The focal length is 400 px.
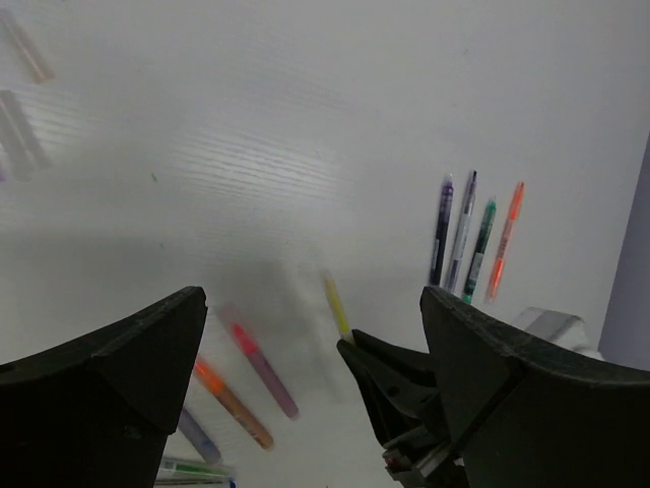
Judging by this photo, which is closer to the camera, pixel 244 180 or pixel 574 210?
pixel 244 180

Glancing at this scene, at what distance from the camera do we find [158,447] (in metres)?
0.11

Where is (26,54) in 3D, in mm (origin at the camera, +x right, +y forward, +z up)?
(-154, 202, 100)

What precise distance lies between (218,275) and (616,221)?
62.3cm

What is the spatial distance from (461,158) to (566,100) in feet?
0.65

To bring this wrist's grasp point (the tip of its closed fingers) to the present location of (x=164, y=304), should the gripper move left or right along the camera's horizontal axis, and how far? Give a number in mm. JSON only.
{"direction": "left", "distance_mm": 44}

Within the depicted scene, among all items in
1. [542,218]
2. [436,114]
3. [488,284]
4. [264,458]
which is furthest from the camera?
[542,218]

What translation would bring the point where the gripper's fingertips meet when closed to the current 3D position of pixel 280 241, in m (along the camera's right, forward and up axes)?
(-0.030, 0.151, 0.022)

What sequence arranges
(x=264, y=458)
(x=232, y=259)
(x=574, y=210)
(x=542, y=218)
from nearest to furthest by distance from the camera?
(x=232, y=259)
(x=264, y=458)
(x=542, y=218)
(x=574, y=210)

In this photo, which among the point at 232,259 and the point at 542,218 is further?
the point at 542,218

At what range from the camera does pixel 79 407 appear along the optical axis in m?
0.07

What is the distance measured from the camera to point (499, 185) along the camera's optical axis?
0.43 metres

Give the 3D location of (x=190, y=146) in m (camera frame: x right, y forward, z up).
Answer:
(-0.088, 0.253, 0.066)

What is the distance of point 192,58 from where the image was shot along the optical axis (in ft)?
0.80

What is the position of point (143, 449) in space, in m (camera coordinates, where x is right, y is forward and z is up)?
(-0.047, 0.100, -0.051)

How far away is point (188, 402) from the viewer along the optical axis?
283 mm

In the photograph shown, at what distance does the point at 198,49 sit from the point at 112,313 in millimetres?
173

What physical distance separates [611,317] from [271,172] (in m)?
0.68

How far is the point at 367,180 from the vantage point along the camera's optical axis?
334 millimetres

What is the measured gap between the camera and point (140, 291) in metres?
0.25

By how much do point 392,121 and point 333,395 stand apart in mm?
246

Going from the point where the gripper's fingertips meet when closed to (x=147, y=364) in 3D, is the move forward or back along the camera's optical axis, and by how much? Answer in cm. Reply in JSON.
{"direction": "back", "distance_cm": 4.8}

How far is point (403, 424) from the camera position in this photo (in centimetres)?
24.9

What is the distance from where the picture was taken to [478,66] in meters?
0.38

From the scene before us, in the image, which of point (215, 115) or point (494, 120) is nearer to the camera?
point (215, 115)

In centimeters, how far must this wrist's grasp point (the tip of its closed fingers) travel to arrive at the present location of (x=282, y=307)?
16.7

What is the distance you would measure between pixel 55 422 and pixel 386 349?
225 mm
